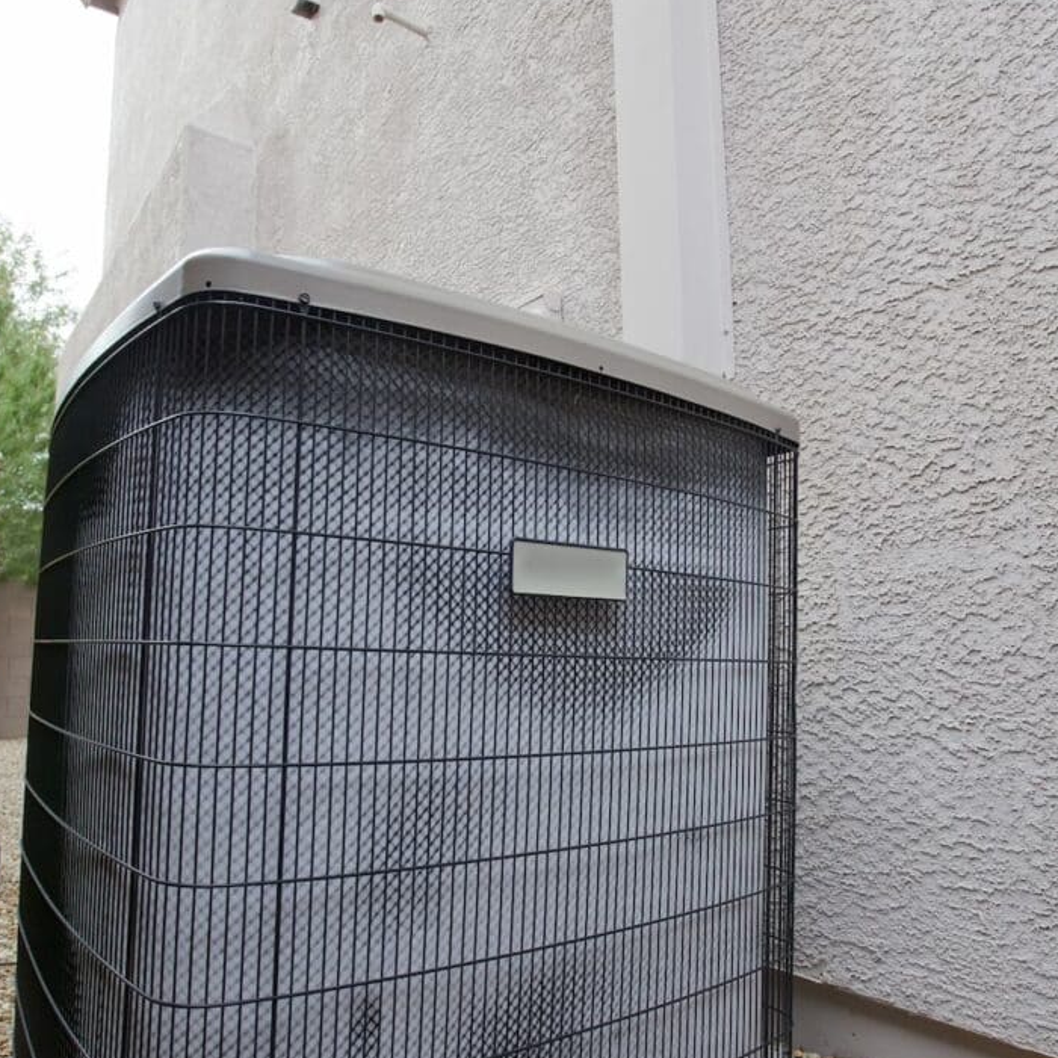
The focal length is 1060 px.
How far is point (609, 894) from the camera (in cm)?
130.6
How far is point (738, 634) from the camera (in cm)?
148.0
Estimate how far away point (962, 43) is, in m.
1.67
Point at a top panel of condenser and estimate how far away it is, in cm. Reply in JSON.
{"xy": [430, 315], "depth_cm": 112.7}
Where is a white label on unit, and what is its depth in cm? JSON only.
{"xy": [569, 570], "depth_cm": 125.8}
